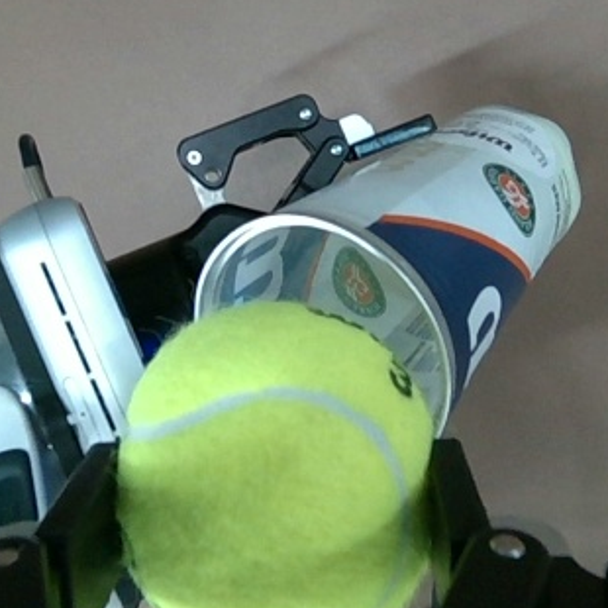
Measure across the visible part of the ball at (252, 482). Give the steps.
Real size ≈ 5.7 cm
Opposite edges: (116, 482), (426, 482)
Apparent size = 426 - 116 = 310 px
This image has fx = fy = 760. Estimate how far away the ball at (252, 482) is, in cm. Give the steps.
Depth = focal length * real size / apparent size = 760 * 5.7 / 310 = 14.0 cm
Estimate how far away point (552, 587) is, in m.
0.107
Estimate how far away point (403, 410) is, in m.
0.143
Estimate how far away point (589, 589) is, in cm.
10.9
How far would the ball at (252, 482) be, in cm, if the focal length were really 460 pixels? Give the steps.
Depth = focal length * real size / apparent size = 460 * 5.7 / 310 = 8.5 cm
